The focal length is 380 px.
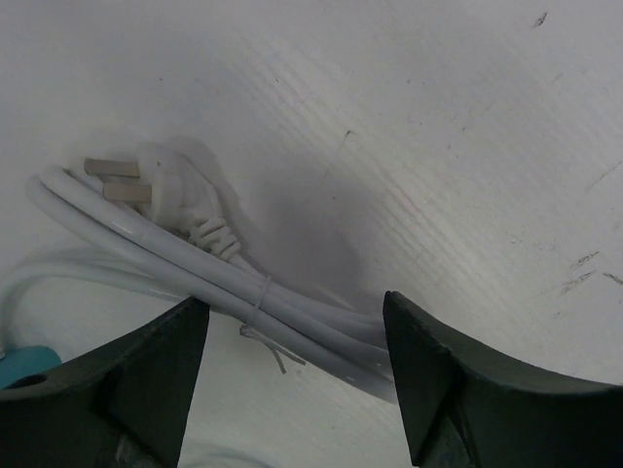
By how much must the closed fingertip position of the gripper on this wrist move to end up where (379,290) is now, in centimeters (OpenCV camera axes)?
(3.6, 0.0, 2.7)

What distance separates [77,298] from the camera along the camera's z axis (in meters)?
0.177

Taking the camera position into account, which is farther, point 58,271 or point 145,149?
point 58,271

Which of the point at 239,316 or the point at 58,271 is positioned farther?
the point at 58,271

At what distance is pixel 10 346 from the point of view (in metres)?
0.182

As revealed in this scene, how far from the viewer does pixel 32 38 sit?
0.512 ft

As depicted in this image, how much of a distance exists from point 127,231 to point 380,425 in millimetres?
149

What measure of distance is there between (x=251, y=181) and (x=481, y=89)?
0.106 metres

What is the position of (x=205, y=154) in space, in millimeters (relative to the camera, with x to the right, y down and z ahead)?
(-49, -36, 164)

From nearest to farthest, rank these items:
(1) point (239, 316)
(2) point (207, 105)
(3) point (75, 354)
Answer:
1. (1) point (239, 316)
2. (2) point (207, 105)
3. (3) point (75, 354)

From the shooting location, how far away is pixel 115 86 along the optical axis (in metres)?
0.159

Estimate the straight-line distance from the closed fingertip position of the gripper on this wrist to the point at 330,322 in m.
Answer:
0.016

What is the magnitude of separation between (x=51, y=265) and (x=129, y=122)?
0.076 meters

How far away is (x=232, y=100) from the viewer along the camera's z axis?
160 millimetres

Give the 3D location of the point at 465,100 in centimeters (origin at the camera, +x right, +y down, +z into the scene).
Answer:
(6.3, -5.8, 16.0)

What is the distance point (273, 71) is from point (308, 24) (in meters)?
0.023

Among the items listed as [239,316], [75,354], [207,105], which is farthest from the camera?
[75,354]

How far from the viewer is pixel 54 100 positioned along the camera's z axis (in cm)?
16.0

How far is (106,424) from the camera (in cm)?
7.4

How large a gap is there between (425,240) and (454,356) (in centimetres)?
9.2

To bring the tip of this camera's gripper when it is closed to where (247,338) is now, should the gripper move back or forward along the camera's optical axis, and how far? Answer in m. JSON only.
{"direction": "forward", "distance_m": 0.032}

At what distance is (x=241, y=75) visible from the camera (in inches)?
6.24

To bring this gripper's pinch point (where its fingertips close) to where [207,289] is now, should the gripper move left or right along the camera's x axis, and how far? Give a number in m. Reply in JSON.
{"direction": "left", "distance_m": 0.032}

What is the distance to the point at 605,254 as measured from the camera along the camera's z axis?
0.172 m

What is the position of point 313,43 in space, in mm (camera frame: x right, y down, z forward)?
(-2, -80, 156)

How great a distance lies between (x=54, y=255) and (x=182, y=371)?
102 mm
